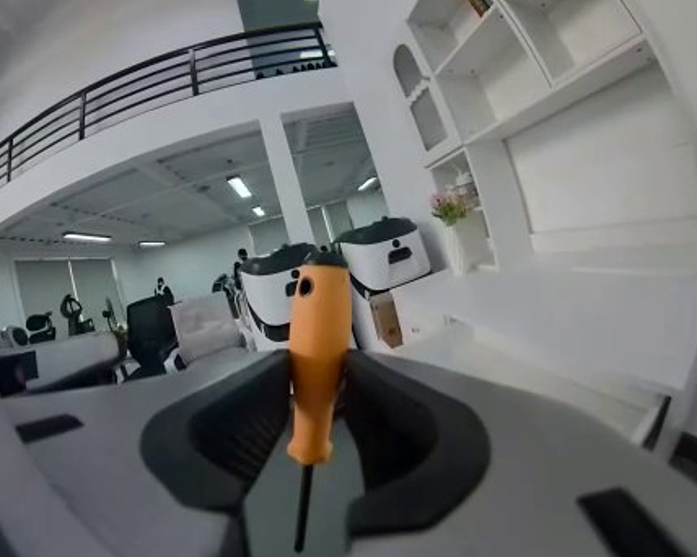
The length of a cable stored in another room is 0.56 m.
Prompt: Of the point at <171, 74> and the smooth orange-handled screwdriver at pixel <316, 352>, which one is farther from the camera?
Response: the point at <171, 74>

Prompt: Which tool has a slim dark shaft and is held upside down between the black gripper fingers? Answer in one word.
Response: Screwdriver

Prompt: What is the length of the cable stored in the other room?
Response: The cable is 0.56 m long.

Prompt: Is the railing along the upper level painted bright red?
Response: No, the railing is black.

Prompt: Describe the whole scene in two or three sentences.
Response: A gripper with black fingers holds an orange-handled tool in a bright, white-walled room. On the right are white shelves and a vase of flowers, while office chairs and two bulky white machines with dark tops stand further back. A balcony with a dark railing runs above.

